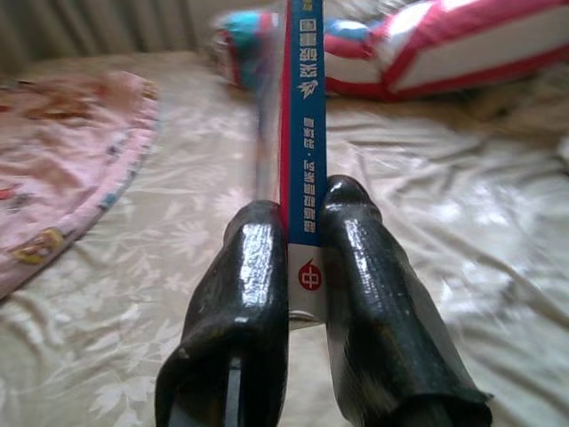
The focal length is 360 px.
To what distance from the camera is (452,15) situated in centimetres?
77.5

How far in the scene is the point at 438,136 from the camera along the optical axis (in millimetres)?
812

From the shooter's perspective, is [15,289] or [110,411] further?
[15,289]

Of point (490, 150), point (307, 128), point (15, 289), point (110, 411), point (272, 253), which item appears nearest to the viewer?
point (272, 253)

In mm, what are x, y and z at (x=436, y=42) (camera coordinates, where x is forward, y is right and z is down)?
(798, 352, -380)

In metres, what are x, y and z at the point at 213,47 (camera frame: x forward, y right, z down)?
(1.133, -0.214, -0.519)

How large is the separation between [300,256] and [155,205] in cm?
65.2

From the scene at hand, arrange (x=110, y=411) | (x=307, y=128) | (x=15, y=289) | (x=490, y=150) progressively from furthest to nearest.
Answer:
(x=490, y=150) → (x=15, y=289) → (x=110, y=411) → (x=307, y=128)

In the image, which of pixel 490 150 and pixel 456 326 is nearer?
pixel 456 326

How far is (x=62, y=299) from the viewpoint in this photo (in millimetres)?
525

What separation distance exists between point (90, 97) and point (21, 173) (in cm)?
35.6

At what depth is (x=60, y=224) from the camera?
24.03 inches

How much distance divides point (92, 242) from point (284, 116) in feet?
2.030

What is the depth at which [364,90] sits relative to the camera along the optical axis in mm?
921

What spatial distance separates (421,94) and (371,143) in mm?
231

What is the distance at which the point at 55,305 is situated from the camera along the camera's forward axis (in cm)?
51.6

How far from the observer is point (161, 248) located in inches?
23.48

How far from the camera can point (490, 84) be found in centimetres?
83.0

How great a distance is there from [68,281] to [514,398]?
24.07 inches

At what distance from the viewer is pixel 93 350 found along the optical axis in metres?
0.460

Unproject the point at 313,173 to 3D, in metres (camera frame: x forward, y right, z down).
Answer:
(0.091, 0.008, -0.009)

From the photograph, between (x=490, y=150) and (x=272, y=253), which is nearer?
(x=272, y=253)

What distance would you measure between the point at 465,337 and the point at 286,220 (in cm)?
44.5
